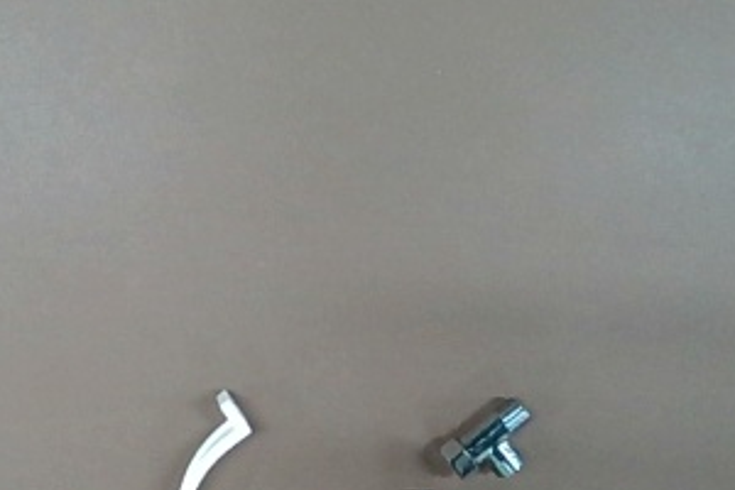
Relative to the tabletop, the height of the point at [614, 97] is 0.0 in.
